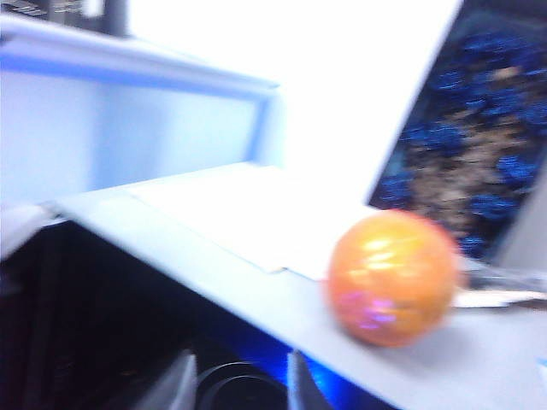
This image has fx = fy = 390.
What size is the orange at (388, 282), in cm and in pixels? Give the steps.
True span ≈ 7.8 cm
Edge pixels: (354, 338), (427, 220)
Span in the image = sqrt((427 - 354)^2 + (338 - 220)^2) = 139 px
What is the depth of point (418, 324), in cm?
19.6
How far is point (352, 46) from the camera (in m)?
0.76
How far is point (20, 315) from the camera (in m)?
0.27
